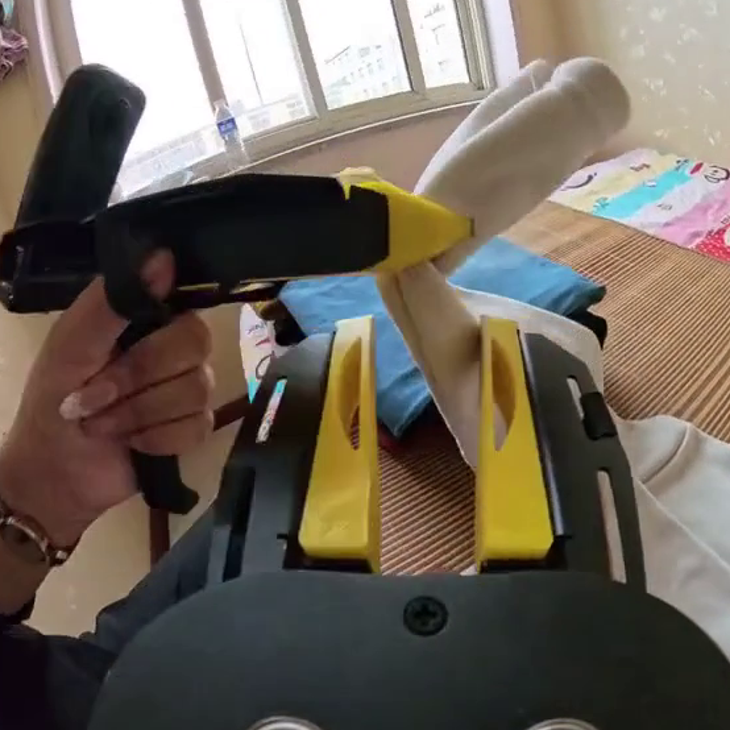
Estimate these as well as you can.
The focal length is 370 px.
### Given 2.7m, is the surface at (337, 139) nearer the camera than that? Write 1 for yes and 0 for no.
1

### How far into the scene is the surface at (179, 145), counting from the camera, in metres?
1.21m

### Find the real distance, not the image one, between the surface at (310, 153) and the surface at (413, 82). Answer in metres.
0.62m

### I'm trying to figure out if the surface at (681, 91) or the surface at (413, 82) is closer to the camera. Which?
the surface at (681, 91)

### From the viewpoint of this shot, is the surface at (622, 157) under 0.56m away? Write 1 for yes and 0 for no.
0

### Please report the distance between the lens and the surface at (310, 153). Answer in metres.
1.27m

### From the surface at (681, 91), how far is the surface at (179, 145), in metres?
2.02m

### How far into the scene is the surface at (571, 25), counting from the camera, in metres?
1.07m

